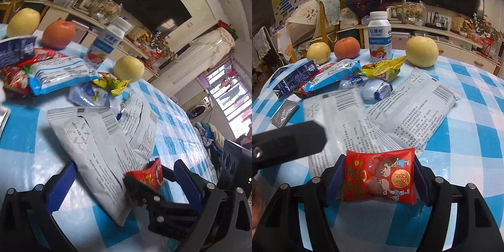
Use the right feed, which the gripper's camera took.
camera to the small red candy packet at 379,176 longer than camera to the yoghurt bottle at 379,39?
No
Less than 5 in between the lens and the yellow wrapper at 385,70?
No
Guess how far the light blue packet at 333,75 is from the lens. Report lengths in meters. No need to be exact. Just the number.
0.18
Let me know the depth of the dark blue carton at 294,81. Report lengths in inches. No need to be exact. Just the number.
8
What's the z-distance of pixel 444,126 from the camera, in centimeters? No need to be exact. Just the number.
15
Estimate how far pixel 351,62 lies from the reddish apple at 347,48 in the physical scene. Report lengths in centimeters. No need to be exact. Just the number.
13
